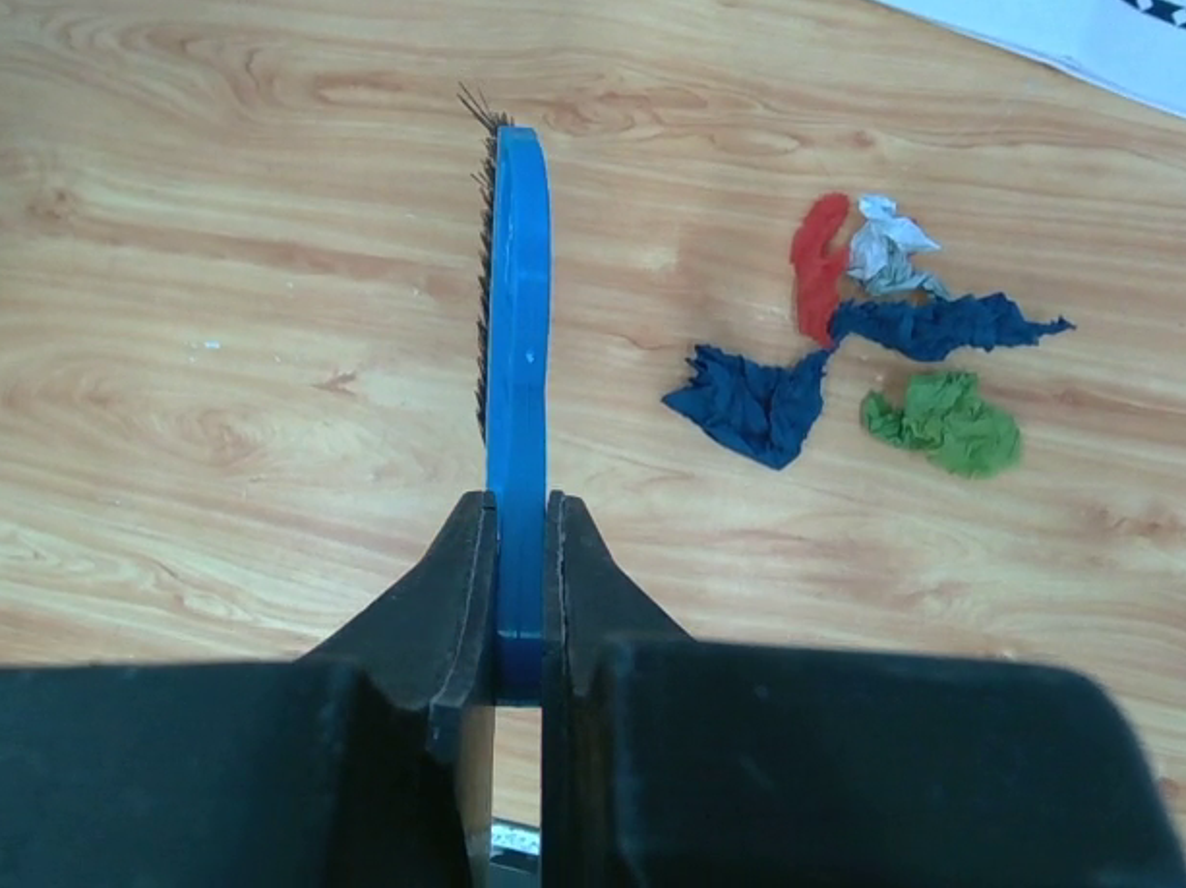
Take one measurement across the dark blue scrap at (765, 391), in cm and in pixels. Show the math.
Actual size ≈ 6.5 cm
Edges: (695, 353), (815, 419)
Size in pixels = sqrt((815 - 695)^2 + (419 - 353)^2) = 137 px
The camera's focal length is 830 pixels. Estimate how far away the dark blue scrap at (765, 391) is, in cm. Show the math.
Depth = focal length * actual size / size in pixels = 830 * 6.5 / 137 = 39.4 cm
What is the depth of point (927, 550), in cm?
39.9
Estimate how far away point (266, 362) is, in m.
0.444
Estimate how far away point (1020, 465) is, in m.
0.395
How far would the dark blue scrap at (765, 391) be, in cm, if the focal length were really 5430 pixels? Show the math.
Depth = focal length * actual size / size in pixels = 5430 * 6.5 / 137 = 257.6 cm
